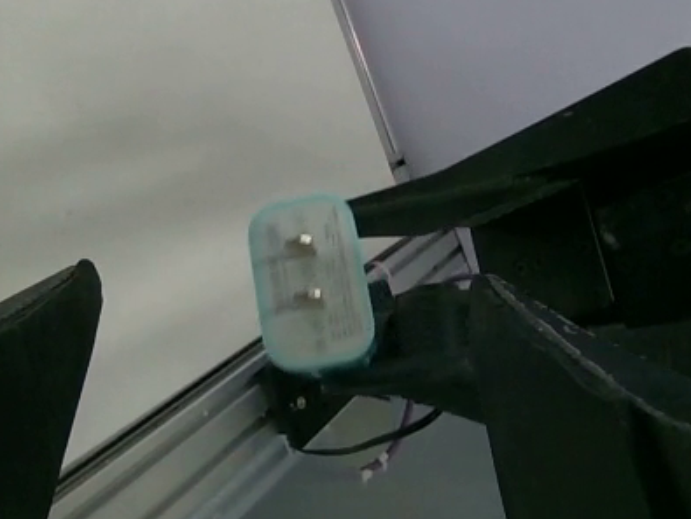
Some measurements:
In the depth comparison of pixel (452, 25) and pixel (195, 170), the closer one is pixel (195, 170).
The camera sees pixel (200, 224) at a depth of 19.9 inches.
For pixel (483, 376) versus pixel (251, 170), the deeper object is pixel (251, 170).
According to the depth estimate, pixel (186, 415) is 18.3 inches from the camera.
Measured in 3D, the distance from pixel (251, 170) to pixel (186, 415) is 8.0 inches.
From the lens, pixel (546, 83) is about 28.0 inches away.
